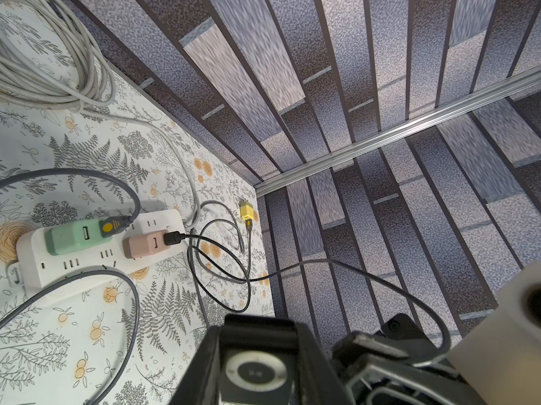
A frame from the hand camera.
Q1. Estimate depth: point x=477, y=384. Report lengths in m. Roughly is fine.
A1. 0.14 m

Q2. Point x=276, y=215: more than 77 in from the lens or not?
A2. No

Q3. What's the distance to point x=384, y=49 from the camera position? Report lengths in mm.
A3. 588 mm

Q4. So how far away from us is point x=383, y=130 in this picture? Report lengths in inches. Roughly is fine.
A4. 33 in

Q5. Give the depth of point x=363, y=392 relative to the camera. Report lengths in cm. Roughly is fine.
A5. 10 cm

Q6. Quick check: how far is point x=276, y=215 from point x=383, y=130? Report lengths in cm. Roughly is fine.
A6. 45 cm

